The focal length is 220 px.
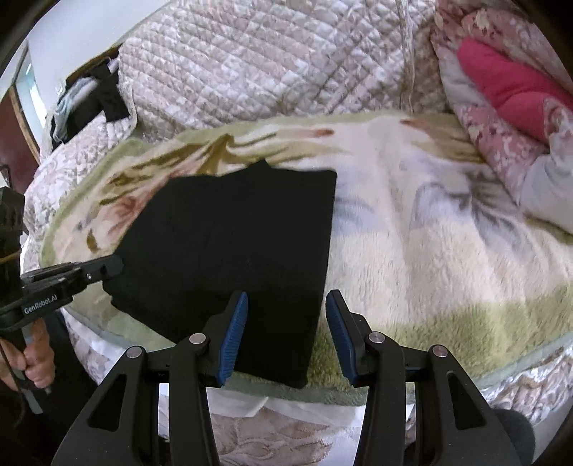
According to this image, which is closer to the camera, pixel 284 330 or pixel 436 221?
pixel 284 330

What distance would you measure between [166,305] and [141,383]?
0.108 m

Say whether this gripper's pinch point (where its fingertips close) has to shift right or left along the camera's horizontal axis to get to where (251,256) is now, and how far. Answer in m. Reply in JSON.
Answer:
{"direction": "left", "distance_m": 0.025}

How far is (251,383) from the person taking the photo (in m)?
0.127

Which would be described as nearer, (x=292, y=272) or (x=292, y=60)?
(x=292, y=272)

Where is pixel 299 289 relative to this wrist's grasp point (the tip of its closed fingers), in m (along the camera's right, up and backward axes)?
(0.008, 0.006, -0.007)

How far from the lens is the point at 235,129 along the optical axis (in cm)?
42.7

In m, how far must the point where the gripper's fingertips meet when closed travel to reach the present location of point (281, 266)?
0.027

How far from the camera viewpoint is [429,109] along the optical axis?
1.182 ft

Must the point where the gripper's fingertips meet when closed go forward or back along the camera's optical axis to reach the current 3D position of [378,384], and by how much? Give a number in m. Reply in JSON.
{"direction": "back", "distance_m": 0.078}

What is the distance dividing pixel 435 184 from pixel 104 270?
32.2cm

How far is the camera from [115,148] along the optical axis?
1.474ft

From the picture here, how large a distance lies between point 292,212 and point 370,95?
0.393 meters

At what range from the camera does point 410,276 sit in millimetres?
150

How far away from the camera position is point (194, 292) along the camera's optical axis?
0.480ft

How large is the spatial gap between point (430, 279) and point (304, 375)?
0.369 ft

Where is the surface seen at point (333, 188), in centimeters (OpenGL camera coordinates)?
(4.7, 5.0, -20.4)

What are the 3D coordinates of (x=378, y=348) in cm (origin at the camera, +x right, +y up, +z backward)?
(3.3, -3.8, -6.7)

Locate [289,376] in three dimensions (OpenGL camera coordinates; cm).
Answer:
(0.3, -8.3, -11.6)

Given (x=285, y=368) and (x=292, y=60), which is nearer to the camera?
(x=285, y=368)

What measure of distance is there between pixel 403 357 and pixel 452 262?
0.366 ft

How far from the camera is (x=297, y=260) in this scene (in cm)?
14.9

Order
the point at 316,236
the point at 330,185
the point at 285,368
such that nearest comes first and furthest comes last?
the point at 285,368 < the point at 316,236 < the point at 330,185

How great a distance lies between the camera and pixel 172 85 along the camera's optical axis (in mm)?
435

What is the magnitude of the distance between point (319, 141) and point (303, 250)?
22.9cm

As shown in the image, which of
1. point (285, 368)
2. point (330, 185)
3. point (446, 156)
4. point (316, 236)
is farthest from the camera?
point (446, 156)

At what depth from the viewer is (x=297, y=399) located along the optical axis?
0.120 meters
